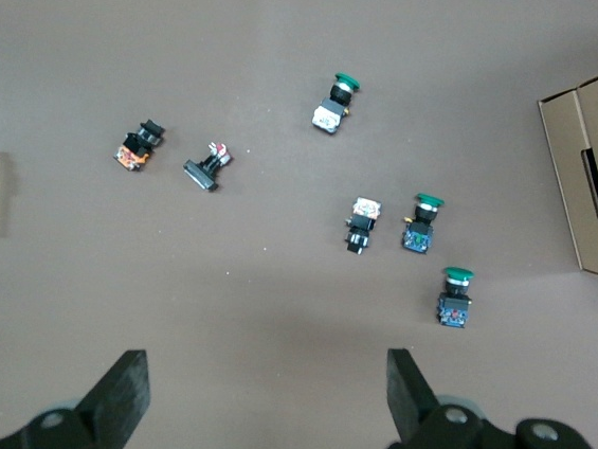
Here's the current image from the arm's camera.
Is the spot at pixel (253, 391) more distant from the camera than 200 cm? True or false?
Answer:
false
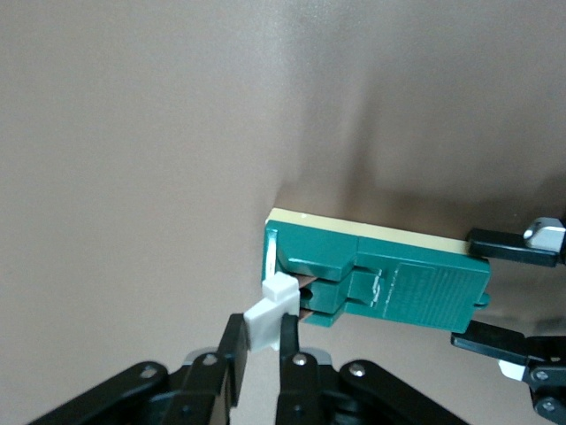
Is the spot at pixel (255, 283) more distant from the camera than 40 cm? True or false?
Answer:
false
